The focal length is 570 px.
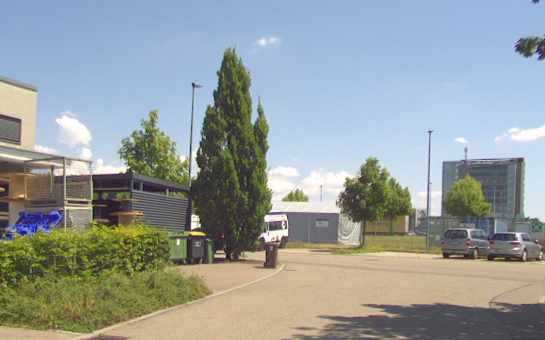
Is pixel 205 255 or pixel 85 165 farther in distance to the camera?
pixel 205 255

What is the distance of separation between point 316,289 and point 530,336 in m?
6.73

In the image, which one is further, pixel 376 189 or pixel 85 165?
pixel 376 189

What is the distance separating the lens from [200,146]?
25.5 metres

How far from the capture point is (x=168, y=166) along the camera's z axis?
101 feet

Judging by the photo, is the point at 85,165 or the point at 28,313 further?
the point at 85,165

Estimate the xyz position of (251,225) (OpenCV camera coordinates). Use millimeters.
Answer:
(-930, 2353, 24563)

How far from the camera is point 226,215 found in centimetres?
2402

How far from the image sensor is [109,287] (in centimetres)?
1027

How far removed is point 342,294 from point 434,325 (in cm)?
428

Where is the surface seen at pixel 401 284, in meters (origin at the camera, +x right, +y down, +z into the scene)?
(3.58, 3.13, 16.18)

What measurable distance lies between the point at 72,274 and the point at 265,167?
15806 mm

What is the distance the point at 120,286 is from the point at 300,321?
135 inches

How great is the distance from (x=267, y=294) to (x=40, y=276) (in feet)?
18.2

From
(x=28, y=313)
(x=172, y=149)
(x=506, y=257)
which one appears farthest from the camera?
(x=172, y=149)

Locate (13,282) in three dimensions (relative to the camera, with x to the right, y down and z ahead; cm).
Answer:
(-433, 181, 905)

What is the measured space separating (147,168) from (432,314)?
22.4 meters

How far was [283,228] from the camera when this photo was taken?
41641 millimetres

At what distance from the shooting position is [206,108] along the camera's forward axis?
25.8m

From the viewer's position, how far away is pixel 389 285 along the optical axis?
52.0 feet

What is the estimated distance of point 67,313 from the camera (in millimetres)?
8347

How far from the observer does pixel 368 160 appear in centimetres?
3807

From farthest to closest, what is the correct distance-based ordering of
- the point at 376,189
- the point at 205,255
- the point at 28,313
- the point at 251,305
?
the point at 376,189
the point at 205,255
the point at 251,305
the point at 28,313
